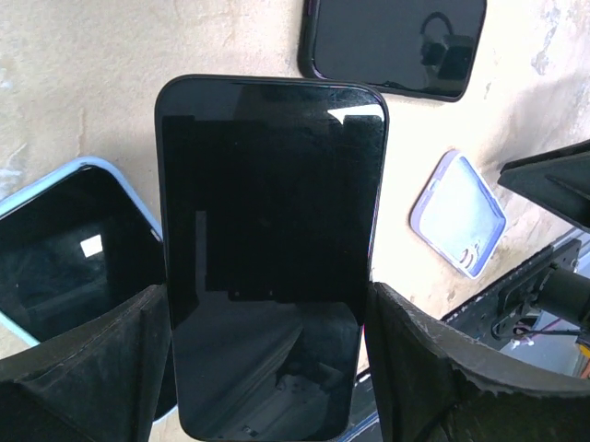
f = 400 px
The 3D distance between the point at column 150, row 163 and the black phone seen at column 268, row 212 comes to 0.089 metres.
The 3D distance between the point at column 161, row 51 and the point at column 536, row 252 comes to 0.532 metres.
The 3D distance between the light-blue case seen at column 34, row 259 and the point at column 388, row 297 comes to 0.143 metres.
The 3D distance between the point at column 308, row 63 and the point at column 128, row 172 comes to 0.108 metres.
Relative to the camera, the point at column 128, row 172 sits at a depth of 0.185 metres.
